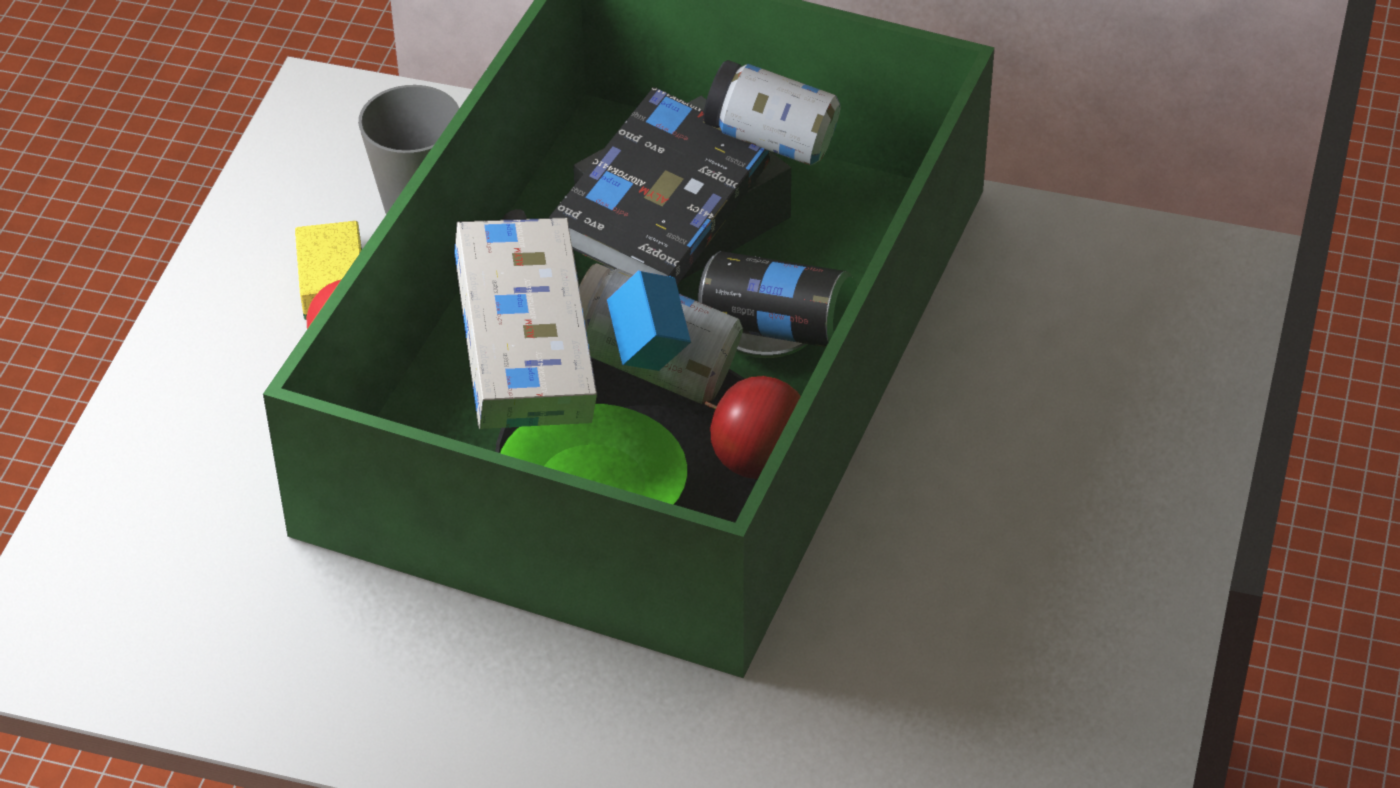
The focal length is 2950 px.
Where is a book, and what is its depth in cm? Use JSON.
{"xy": [659, 189], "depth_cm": 254.2}
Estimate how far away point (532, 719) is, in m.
2.286
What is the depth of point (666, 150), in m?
2.568
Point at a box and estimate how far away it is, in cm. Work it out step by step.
Position in the image: (524, 323)
Opposite edges: (466, 330), (582, 314)
Size in the image = √((582 - 466)² + (330 - 314)²) = 117 px
Real size ≈ 9.4 cm
Depth = focal length · real size / size in the image = 2950 · 9.4 / 117 = 237.0 cm
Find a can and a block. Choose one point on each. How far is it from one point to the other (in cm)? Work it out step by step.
Can: at (777, 296), depth ≈ 246.8 cm
Block: at (648, 321), depth ≈ 233.7 cm
Offset in the image plane ≈ 10.8 cm
Depth offset = 246.8 - 233.7 = 13.1 cm
Total distance = √(offset in the image plane² + depth offset²) = √(10.8² + 13.1²) = 17.0 cm
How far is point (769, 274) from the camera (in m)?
2.478
